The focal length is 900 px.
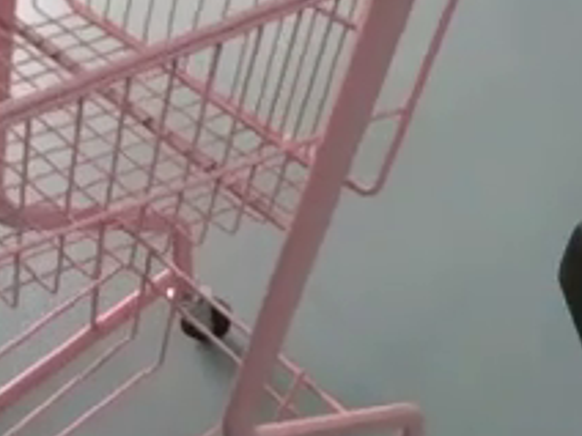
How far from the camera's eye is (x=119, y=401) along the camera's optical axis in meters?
1.13

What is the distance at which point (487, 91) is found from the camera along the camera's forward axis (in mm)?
1830

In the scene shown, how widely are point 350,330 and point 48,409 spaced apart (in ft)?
1.55

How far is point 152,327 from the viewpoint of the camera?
4.018 feet

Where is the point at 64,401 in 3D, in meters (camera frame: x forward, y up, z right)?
(1.118, -0.239, -0.293)

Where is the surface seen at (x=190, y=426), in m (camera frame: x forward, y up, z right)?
(1.134, -0.270, -0.131)

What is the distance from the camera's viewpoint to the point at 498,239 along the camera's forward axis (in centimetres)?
153.2

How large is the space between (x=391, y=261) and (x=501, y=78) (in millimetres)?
587

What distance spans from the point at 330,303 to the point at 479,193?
1.264 ft

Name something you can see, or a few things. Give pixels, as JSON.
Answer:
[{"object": "cart", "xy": [174, 149]}]

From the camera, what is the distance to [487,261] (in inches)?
58.69

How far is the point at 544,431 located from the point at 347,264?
1.225 ft

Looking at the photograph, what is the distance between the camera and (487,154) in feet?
5.54

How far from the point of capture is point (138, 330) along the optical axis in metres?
1.21

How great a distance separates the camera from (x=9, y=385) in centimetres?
108.9
